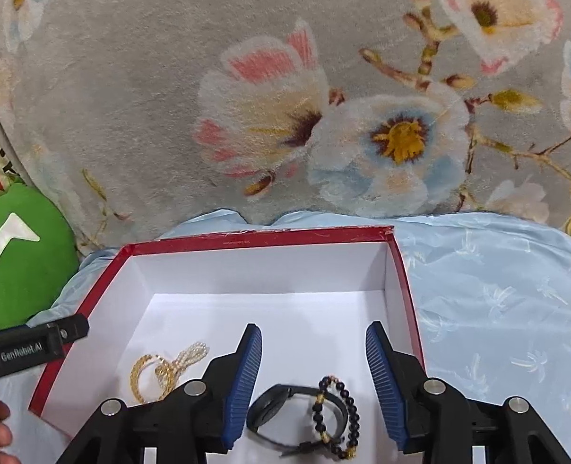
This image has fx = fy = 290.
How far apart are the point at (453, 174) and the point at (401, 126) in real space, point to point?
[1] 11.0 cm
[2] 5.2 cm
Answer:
[1] 11.0 cm
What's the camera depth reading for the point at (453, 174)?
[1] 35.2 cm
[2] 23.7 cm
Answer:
[1] 35.2 cm
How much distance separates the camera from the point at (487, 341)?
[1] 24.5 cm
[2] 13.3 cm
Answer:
[1] 24.5 cm
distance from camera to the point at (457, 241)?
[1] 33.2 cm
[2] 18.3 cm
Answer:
[1] 33.2 cm
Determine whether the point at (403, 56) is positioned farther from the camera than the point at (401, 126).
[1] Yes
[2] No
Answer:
[2] No
